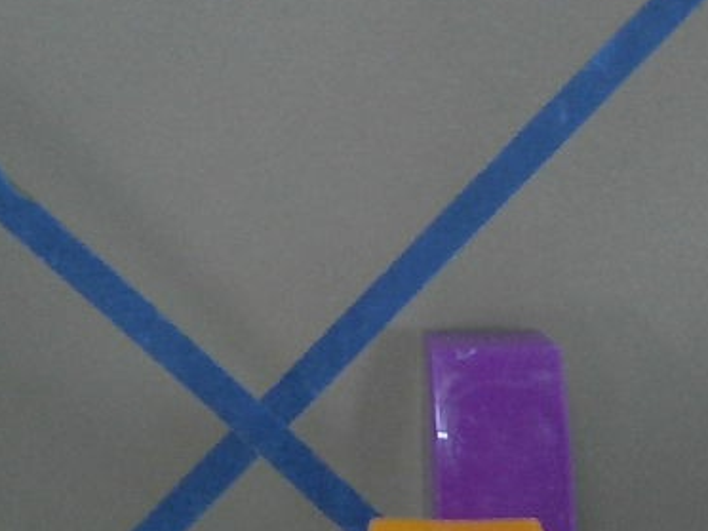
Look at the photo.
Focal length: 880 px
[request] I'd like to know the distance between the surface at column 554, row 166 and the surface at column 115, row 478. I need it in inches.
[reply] I'd say 5 in.
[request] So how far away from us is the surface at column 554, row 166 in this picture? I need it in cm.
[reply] Estimated at 22 cm.
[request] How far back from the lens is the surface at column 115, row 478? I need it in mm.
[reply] Depth: 224 mm.
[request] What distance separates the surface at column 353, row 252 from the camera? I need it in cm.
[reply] 22 cm from the camera.
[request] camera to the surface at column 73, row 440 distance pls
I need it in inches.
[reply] The depth is 9 in.
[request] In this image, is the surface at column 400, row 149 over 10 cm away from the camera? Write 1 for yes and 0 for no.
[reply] 1
